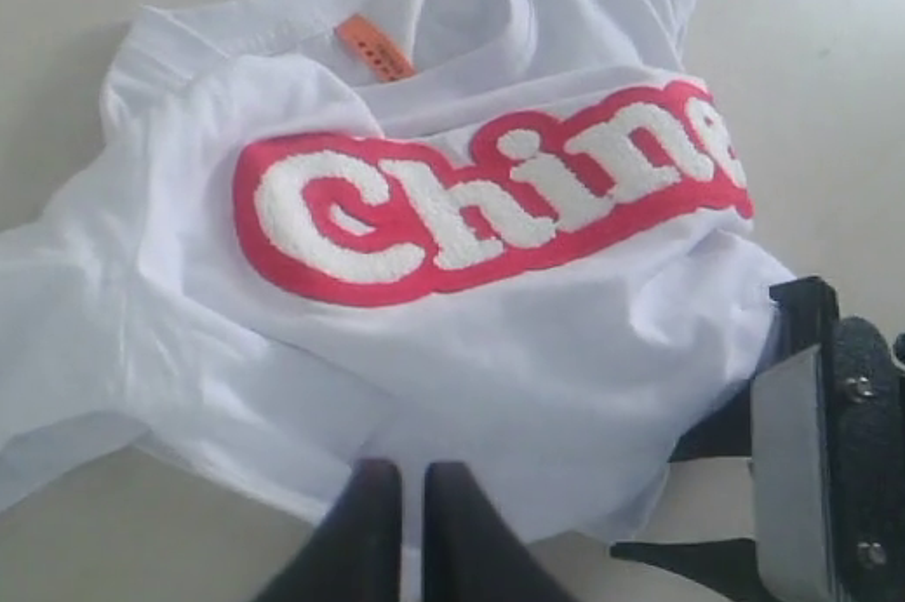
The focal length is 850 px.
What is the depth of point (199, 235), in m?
0.28
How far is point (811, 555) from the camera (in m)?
0.24
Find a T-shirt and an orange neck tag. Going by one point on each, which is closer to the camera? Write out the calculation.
T-shirt: at (488, 362), depth ~ 28.3 cm
Orange neck tag: at (375, 46), depth ~ 35.1 cm
Compare the depths: 28.3 < 35.1
Answer: T-shirt
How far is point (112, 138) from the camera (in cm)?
30.4
